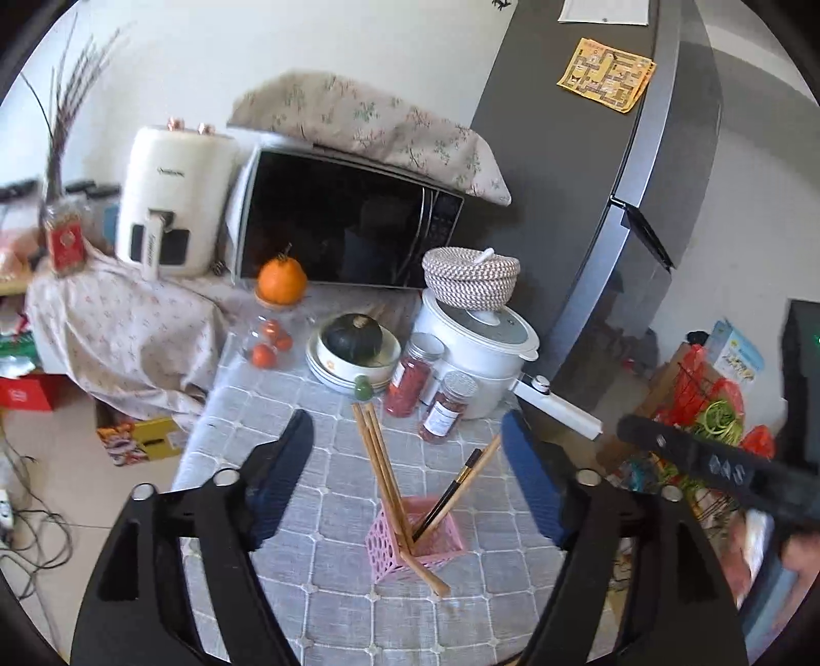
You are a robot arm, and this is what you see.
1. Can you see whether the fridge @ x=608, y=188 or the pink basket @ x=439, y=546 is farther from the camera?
fridge
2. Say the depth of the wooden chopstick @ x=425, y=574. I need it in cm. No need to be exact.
17
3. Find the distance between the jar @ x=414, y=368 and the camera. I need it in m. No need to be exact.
0.49
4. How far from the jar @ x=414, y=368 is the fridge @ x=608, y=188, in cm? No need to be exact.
58
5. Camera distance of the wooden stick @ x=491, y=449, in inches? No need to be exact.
12
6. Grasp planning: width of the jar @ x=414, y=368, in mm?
54
